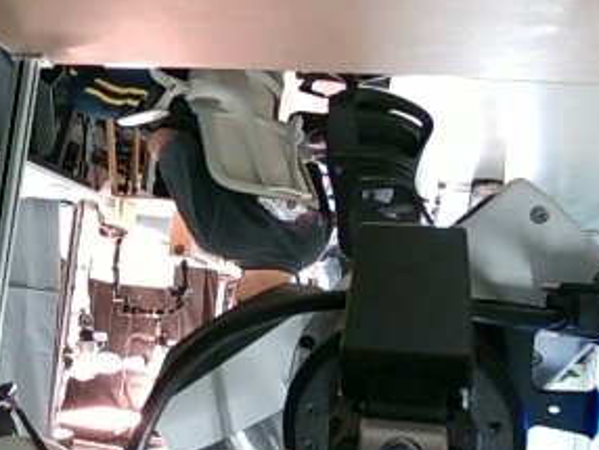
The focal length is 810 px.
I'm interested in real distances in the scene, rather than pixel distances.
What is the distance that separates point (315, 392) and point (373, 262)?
0.056 metres

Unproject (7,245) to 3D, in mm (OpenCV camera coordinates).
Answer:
(-543, 38, 1455)

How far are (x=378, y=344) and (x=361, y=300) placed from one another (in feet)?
0.071

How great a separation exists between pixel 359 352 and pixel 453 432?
0.035 m

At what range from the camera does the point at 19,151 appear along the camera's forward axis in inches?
57.74

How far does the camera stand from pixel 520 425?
0.286 meters

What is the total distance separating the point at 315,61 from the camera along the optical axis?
56.15 inches

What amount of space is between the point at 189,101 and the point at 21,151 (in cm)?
80.3

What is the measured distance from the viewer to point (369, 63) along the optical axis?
142.2cm

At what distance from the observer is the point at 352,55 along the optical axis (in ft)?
4.530

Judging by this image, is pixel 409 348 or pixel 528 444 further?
pixel 528 444

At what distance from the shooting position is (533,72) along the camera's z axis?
55.29 inches

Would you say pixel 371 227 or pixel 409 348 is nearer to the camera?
pixel 409 348

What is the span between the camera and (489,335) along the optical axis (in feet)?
0.944

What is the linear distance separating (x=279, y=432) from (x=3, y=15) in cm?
117.8

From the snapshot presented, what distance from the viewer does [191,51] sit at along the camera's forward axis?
1.417 m

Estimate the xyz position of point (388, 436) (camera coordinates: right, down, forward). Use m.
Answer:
(0.021, 0.050, 0.195)

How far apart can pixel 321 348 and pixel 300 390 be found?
0.017 m

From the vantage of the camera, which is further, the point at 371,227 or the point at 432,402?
the point at 371,227

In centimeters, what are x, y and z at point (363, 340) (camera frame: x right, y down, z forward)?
(1.7, 3.2, 22.6)

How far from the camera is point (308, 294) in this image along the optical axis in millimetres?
308
